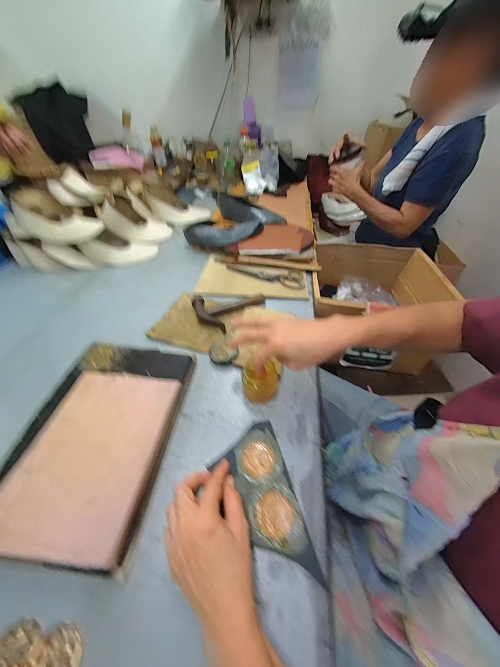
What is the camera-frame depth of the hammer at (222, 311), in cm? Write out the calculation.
Edges: (191, 302), (264, 302)
Actual size across the line of sight ≈ 17.7 cm
Size in pixels = 264 − 191 = 73 px
Focal length ≈ 230 px
Distance = focal length × actual size ÷ size in pixels = 230 × 17.7 ÷ 73 = 55.8 cm
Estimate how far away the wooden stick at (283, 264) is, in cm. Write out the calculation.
Edges: (236, 261), (320, 266)
Actual size across the line of sight ≈ 24.5 cm
Size in pixels = √((320 − 236)² + (266 − 261)²) = 84 px
Distance = focal length × actual size ÷ size in pixels = 230 × 24.5 ÷ 84 = 67.1 cm
